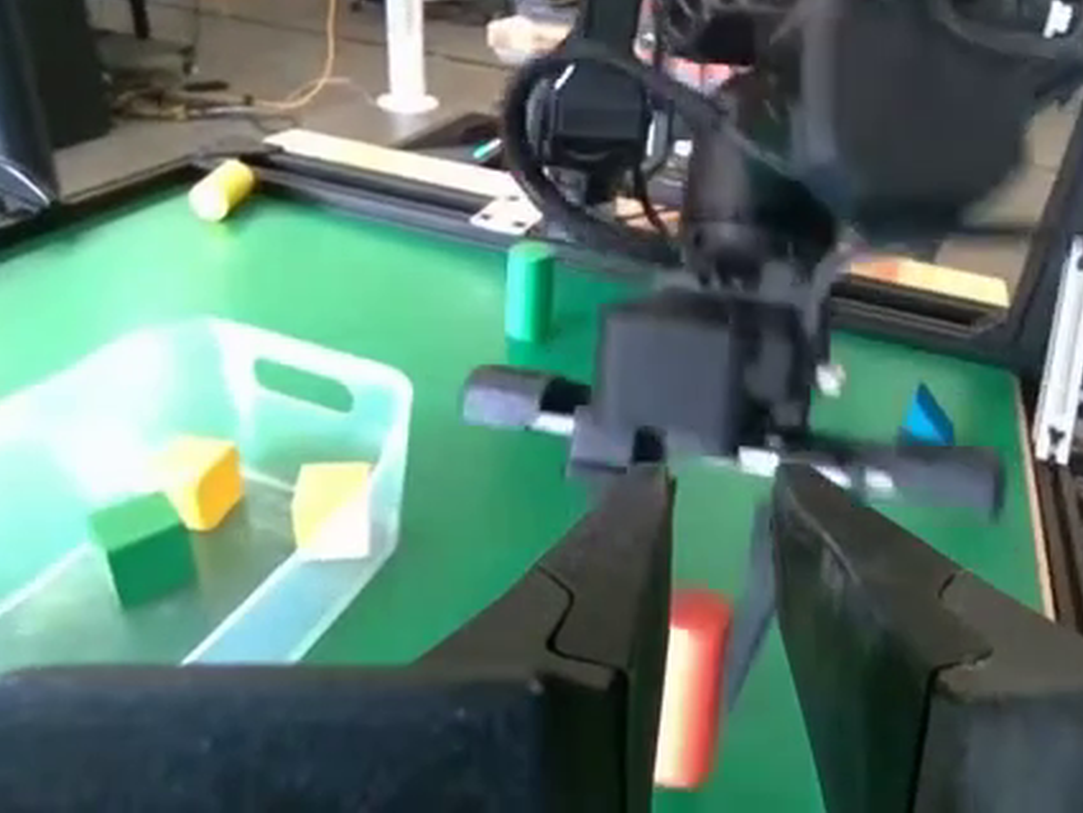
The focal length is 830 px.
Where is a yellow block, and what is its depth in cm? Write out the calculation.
Pixel: (202, 482)
Endpoints: (181, 440), (226, 513)
Apparent size = sqrt((226 - 181)**2 + (513 - 440)**2) = 86 px
True size ~ 3.9 cm
Distance from the camera = focal length * true size / apparent size = 830 * 3.9 / 86 = 37.6 cm
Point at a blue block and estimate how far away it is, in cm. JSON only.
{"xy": [921, 419], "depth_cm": 50.0}
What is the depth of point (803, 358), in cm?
23.2
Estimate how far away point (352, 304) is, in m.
0.58
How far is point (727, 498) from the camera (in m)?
0.44
